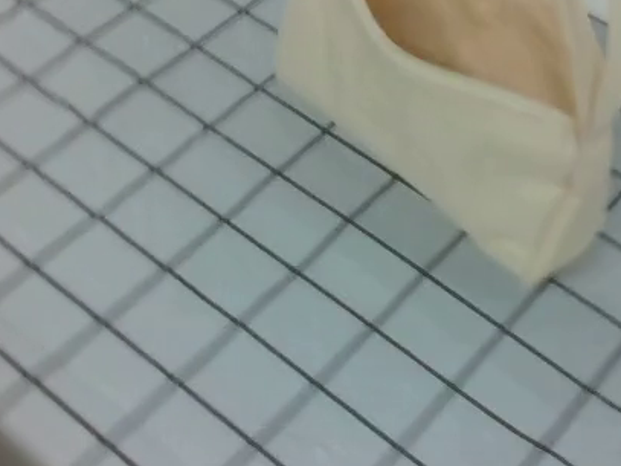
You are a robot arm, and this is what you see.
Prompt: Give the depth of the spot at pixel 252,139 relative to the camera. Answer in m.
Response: The camera is 0.501 m from the spot at pixel 252,139.

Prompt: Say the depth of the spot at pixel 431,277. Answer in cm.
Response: About 45.4 cm.

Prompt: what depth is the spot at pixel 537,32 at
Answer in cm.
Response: I'd estimate 44.4 cm.

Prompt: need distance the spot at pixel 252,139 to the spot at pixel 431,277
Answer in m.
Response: Best guess: 0.125 m.

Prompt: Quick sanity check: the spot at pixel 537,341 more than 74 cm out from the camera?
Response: No

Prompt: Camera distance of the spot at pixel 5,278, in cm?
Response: 45.3 cm from the camera.

